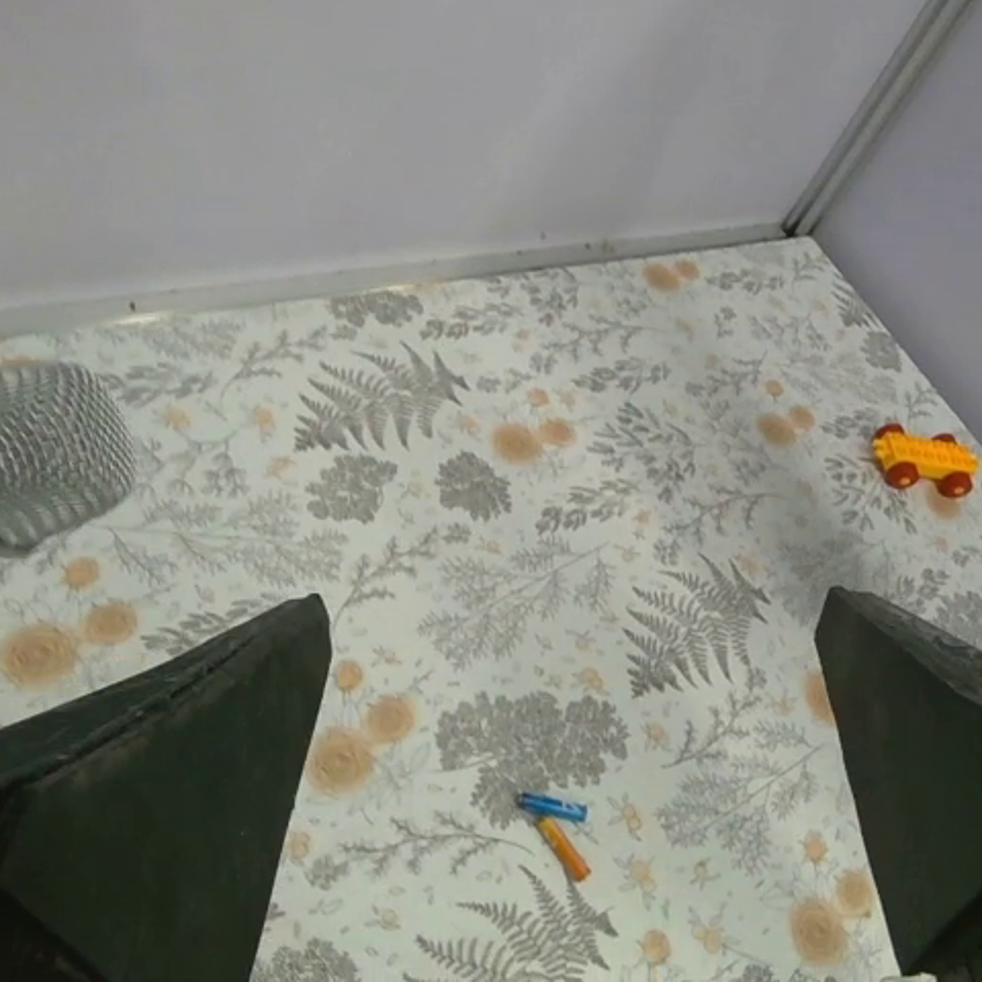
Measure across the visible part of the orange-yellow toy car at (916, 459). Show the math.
Physical size ≈ 10.6 cm
Edges: (872, 451), (976, 471)
Apparent size = √((976 − 872)² + (471 − 451)²) = 106 px
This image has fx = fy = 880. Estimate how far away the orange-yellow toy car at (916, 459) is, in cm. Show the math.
Depth = focal length × physical size / apparent size = 880 × 10.6 / 106 = 88.0 cm
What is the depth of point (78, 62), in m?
0.51
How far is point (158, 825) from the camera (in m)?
0.09
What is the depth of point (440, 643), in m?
0.59
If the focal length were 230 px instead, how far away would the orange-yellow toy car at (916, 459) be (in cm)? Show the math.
Depth = focal length × physical size / apparent size = 230 × 10.6 / 106 = 23.0 cm
